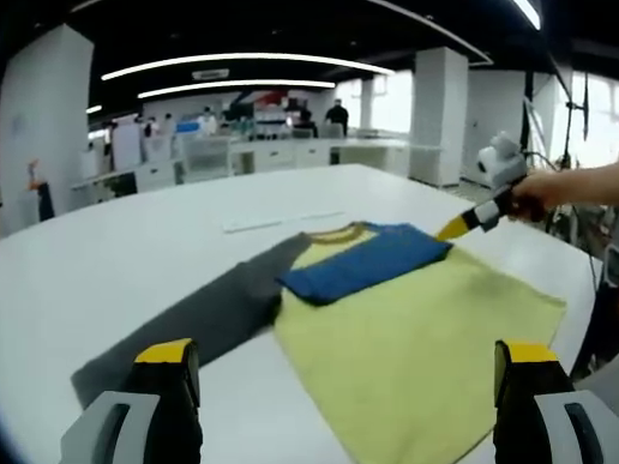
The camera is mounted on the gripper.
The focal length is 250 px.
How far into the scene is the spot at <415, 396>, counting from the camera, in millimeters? ~178 mm.
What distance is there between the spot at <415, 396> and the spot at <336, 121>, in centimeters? ~509.7 cm.
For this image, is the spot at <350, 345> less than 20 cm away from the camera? Nope.
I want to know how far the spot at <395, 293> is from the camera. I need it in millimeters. ~321 mm.
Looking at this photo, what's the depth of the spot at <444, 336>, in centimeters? ~24.1 cm.
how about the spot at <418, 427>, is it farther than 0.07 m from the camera Yep.
